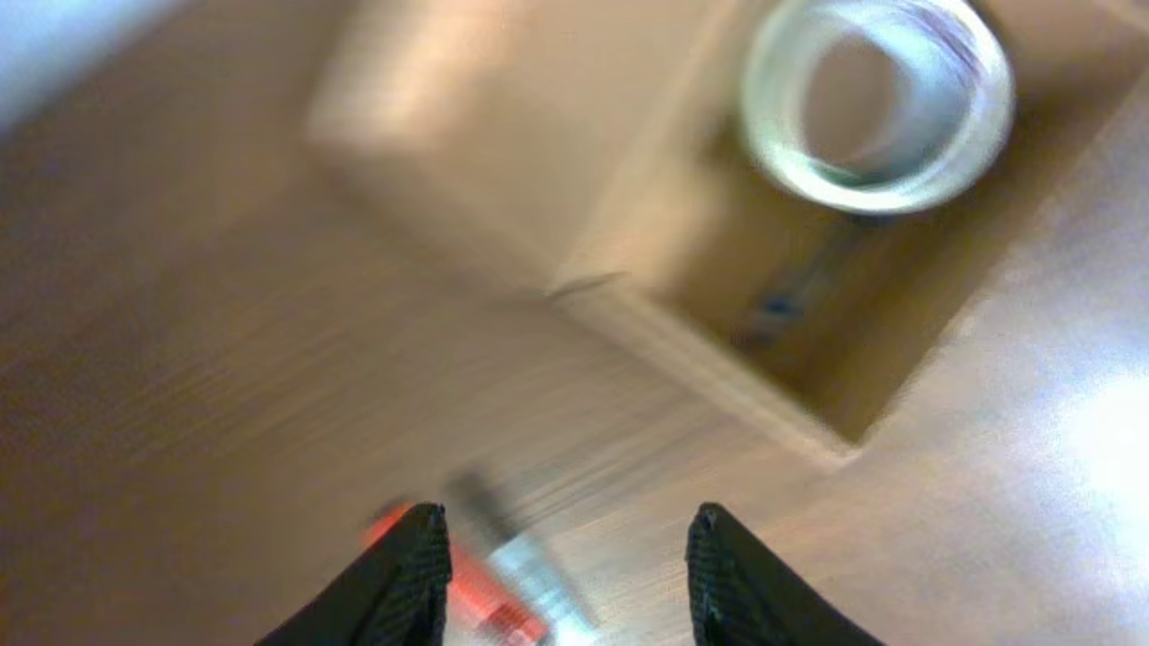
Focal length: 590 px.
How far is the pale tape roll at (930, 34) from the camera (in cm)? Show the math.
Physical size ≈ 11.7 cm
Edge pixels: (742, 107), (1013, 107)
Size in pixels = 1013 - 742 = 271 px
Depth = focal length × physical size / size in pixels = 590 × 11.7 / 271 = 25.5 cm
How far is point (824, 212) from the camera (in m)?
0.283
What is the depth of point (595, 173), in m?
0.292
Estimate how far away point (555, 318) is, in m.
0.314
